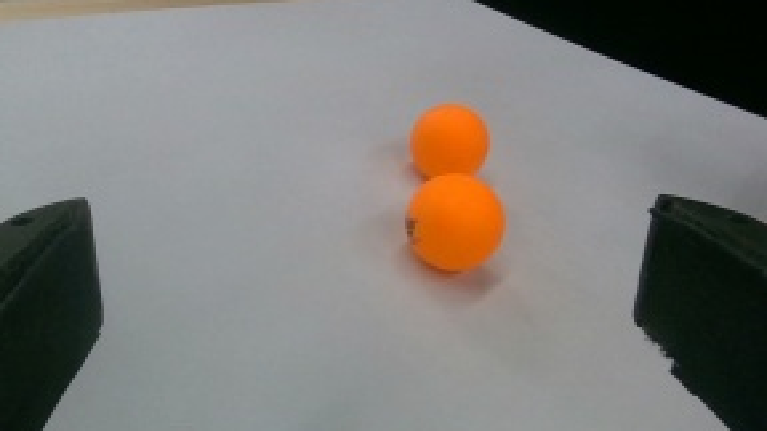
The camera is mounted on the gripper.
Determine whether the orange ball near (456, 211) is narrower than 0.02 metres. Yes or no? No
